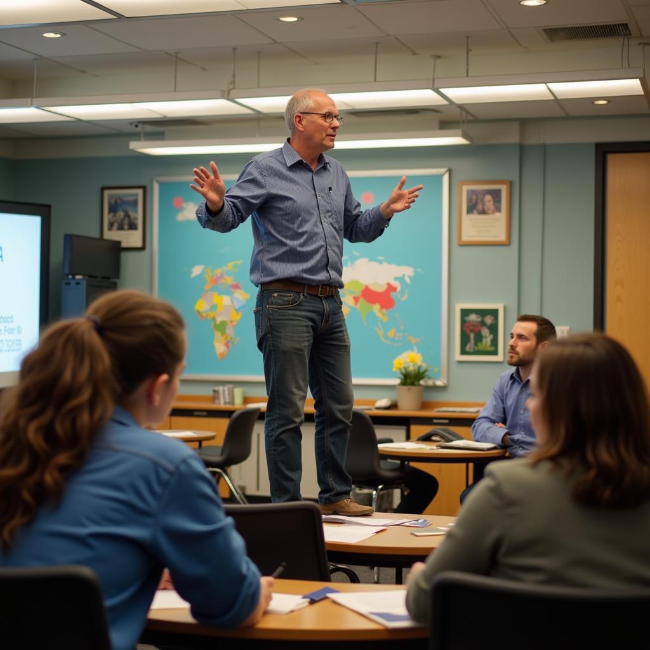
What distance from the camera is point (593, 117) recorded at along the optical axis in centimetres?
742

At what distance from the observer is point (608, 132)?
740 centimetres

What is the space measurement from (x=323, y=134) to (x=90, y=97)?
375 cm

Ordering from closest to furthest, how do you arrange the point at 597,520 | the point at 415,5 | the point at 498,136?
the point at 597,520 < the point at 415,5 < the point at 498,136

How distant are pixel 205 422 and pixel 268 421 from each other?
4.92 meters

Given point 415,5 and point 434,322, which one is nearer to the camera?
point 415,5

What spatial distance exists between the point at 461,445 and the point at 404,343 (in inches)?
108

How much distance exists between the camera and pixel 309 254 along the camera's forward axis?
10.4 ft

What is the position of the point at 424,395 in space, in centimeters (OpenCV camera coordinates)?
(84, 59, 772)

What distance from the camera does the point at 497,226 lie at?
298 inches

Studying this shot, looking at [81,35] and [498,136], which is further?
[498,136]

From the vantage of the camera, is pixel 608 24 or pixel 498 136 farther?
pixel 498 136

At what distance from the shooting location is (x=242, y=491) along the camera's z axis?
7.96 meters

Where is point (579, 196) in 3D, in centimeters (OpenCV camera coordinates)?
(208, -105, 749)

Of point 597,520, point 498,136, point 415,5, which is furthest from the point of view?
point 498,136

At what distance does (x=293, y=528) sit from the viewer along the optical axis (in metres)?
2.19

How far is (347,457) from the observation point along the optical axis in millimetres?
5941

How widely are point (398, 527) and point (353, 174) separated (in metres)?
5.52

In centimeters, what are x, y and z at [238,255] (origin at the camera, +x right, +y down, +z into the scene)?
(-77, -62, 824)

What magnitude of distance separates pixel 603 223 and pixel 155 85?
12.5 ft

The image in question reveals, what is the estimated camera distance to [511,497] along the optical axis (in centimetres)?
156

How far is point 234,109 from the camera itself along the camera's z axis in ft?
21.9

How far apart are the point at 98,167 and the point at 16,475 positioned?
757 centimetres
